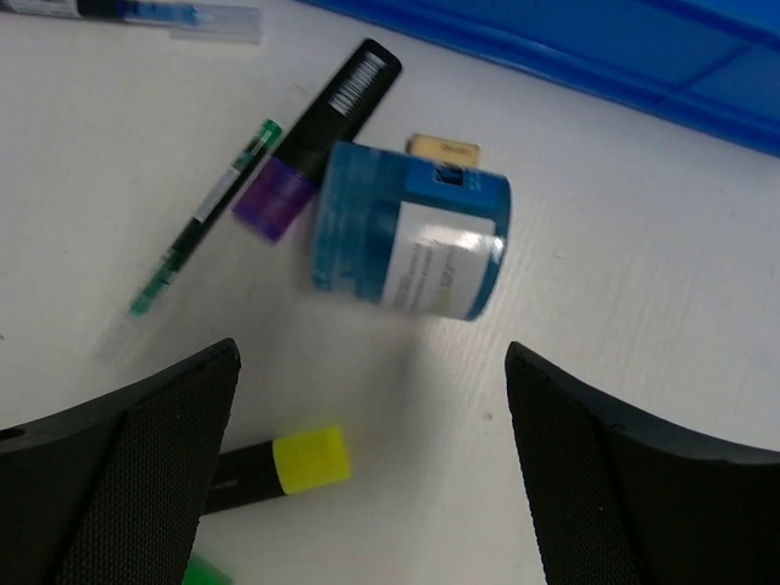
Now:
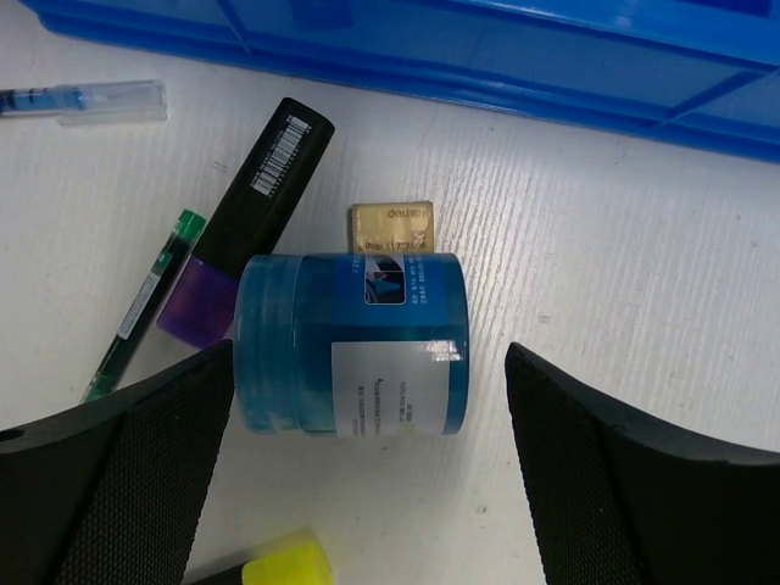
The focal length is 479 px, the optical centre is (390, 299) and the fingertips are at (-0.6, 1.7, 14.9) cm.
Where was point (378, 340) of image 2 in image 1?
[440, 208]
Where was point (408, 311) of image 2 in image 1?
[466, 193]
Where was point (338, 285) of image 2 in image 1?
[411, 168]
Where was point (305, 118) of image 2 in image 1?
[381, 56]
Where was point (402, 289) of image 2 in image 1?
[462, 179]
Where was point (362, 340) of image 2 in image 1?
[427, 205]
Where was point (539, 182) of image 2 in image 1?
[562, 141]
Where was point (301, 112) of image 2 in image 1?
[378, 51]
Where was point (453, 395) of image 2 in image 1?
[486, 283]
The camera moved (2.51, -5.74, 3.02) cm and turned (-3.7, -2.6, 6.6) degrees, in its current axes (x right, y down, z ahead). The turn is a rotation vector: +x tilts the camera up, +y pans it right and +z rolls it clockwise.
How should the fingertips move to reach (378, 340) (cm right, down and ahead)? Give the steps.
Match in image 1: (440, 208)
Lens distortion: small
Corrected for the turn = (440, 208) rotated by (3.7, 2.6, -6.6) degrees = (450, 168)
Disparity in y = 168 − 340 = -172 px
Pixels from centre = 168 − 299 = -131 px
Depth = (focal length × move down − pixels from centre × move ahead) ÷ disparity = (479 × (-5.74) − (-131) × 3.02) ÷ (-172) = (-2749.46 − (-395.62)) ÷ (-172) = -2353.84 ÷ (-172) = 13.7 cm
Right of the camera = (x − centre x) × depth ÷ focal length = (378 − 390) × 13.7 ÷ 479 = -0.3 cm
Down from the camera = (y − centre y) × depth ÷ focal length = (340 − 299) × 13.7 ÷ 479 = 1.2 cm
Offset = (right, down, depth) − fingertips = (-0.3, 1.2, 13.7) − (-0.6, 1.7, 14.9) = (0.3, -0.5, -1.2) cm
Would closing now pinch that exact spot? maybe
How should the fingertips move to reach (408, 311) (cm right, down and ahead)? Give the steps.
Match in image 1: (466, 193)
Lens distortion: small
Corrected for the turn = (466, 193) rotated by (3.7, 2.6, -6.6) degrees = (475, 150)
Disparity in y = 150 − 311 = -161 px
Pixels from centre = 150 − 299 = -149 px
Depth = (focal length × move down − pixels from centre × move ahead) ÷ disparity = (479 × (-5.74) − (-149) × 3.02) ÷ (-161) = (-2749.46 − (-449.98)) ÷ (-161) = -2299.48 ÷ (-161) = 14.3 cm
Right of the camera = (x − centre x) × depth ÷ focal length = (408 − 390) × 14.3 ÷ 479 = 0.5 cm
Down from the camera = (y − centre y) × depth ÷ focal length = (311 − 299) × 14.3 ÷ 479 = 0.4 cm
Offset = (right, down, depth) − fingertips = (0.5, 0.4, 14.3) − (-0.6, 1.7, 14.9) = (1.1, -1.3, -0.6) cm
Would closing now pinch that exact spot? maybe
